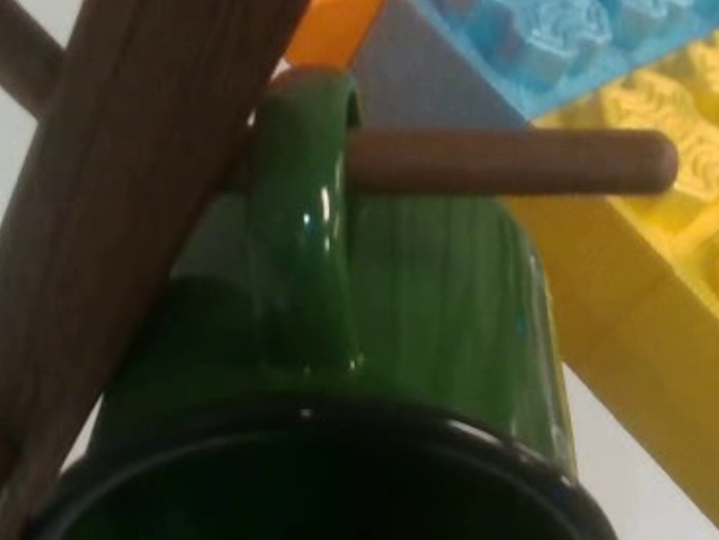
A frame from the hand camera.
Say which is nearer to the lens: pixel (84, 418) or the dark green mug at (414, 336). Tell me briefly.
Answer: The dark green mug at (414, 336), by the look of it.
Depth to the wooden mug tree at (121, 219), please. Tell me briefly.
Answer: Its depth is about 15.9 cm.
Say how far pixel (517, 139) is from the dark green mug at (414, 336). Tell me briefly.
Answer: My estimate is 3.4 cm.
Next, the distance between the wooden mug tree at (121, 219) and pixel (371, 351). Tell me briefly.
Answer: About 3.8 cm, straight-line.
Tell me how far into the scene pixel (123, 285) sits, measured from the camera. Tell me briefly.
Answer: Its depth is about 16.9 cm.
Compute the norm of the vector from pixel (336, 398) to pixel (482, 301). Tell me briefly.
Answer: 4.4 cm
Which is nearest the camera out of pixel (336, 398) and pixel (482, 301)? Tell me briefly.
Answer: Pixel (336, 398) is closest.
